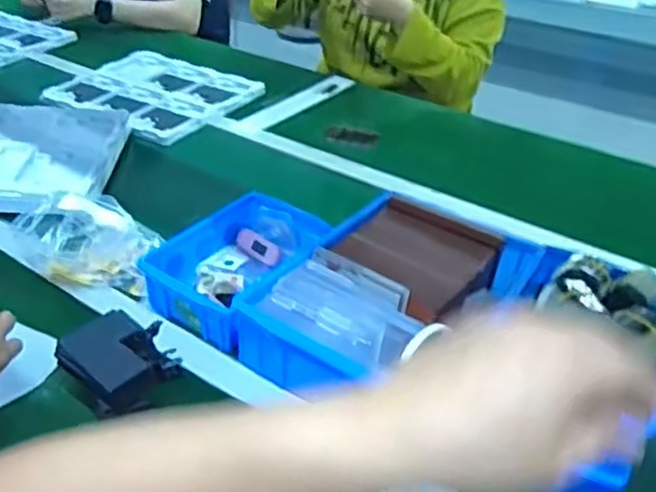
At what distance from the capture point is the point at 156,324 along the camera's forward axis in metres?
0.619

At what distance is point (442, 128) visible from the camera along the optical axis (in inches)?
50.58

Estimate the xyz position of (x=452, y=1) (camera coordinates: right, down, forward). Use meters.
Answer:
(0.240, -0.486, 1.413)

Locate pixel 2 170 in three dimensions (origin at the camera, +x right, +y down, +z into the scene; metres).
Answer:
(-0.475, -0.109, 0.917)

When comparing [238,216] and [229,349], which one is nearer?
[229,349]

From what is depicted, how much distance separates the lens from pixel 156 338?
61.9 cm

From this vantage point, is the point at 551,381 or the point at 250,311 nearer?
the point at 551,381

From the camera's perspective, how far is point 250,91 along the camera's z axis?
1.286 m

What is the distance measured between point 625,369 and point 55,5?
160.4 centimetres

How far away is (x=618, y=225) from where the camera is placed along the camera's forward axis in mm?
1262

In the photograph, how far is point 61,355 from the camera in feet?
1.875

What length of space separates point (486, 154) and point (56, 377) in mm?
926

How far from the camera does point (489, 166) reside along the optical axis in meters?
1.306

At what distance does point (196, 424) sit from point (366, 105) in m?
1.086

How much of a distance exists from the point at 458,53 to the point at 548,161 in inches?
10.76

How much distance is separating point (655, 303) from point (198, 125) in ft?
2.607

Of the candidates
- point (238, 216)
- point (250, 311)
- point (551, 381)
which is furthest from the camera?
point (238, 216)

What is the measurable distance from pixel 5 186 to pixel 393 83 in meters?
0.908

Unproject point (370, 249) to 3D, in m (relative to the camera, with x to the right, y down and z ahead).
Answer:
(0.042, 0.006, 0.728)

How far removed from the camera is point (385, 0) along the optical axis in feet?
4.196

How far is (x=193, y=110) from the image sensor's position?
1.202 meters

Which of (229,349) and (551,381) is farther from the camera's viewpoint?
(229,349)

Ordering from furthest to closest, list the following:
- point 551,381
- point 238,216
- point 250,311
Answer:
point 238,216
point 250,311
point 551,381
